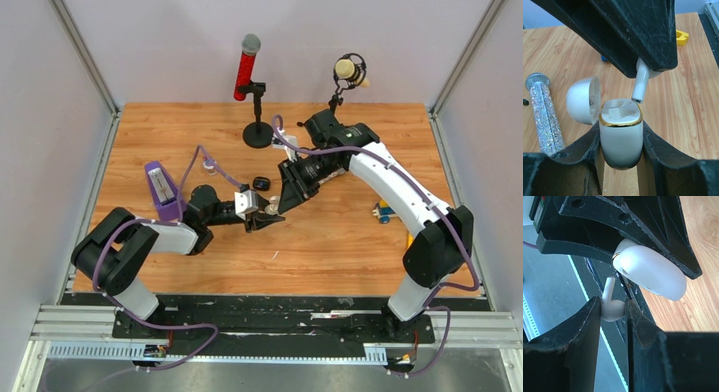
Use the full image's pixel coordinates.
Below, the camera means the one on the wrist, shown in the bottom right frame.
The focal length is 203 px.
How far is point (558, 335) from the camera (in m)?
0.078
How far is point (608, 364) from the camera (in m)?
0.514
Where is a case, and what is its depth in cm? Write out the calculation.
Pixel: (651, 273)
Edges: (616, 250), (685, 290)
Span in the image = √((685 − 616)² + (290 − 250)²) = 80 px
Real span ≈ 5.7 cm
Distance from the camera = focal length × real span / span in the image = 203 × 5.7 / 80 = 14.5 cm
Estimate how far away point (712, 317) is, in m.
0.319
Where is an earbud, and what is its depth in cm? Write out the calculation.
Pixel: (611, 308)
Edges: (613, 276), (613, 321)
Span in the image = 321 − 276 = 45 px
Real span ≈ 3.1 cm
Distance from the camera = focal length × real span / span in the image = 203 × 3.1 / 45 = 14.0 cm
